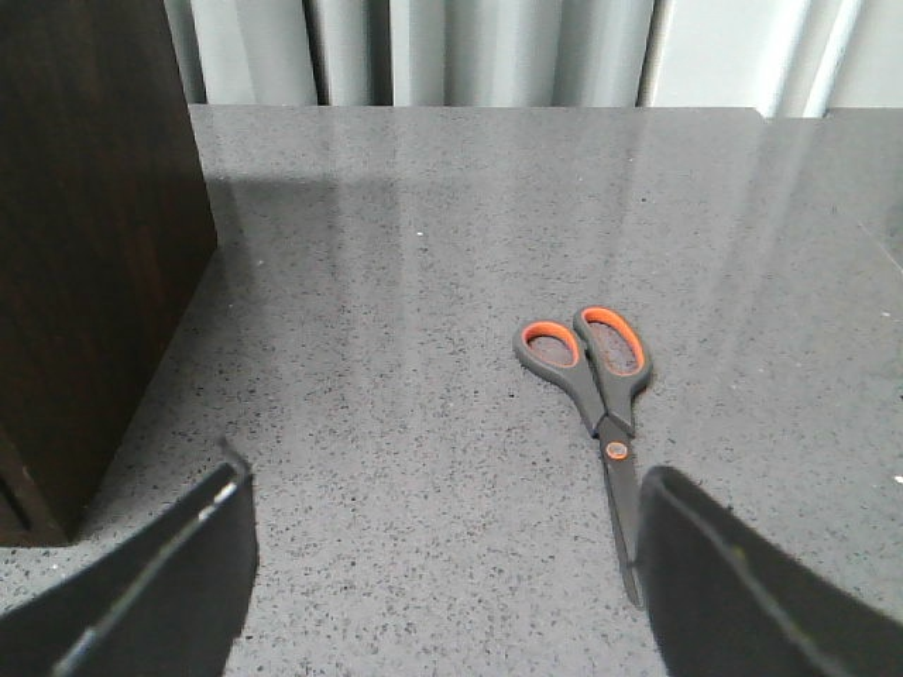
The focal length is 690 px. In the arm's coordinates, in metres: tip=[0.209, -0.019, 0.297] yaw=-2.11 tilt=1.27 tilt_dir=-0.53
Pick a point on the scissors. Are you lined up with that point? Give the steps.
Scissors: at (603, 387)
Going straight down, the gripper lands: below the image
Offset right in the image ~ 0.077 m
Offset up in the image ~ 0.210 m
Image right, in the arm's axes = (cos(yaw), sin(yaw)) = (cos(-2.11), sin(-2.11)) = (-0.513, -0.858)
Image up, in the arm's axes = (-sin(yaw), cos(yaw)) = (0.858, -0.513)
Move = offset right * image right + offset up * image up = 0.077 * (-0.513, -0.858) + 0.210 * (0.858, -0.513) = (0.141, -0.174) m
Target = tip + move = (0.209, -0.019) + (0.141, -0.174) = (0.350, -0.193) m
Length of the move = sqrt(0.141**2 + (-0.174)**2) = 0.224 m
Lined up (within 0.02 m)? 0.224 >= 0.02, so no
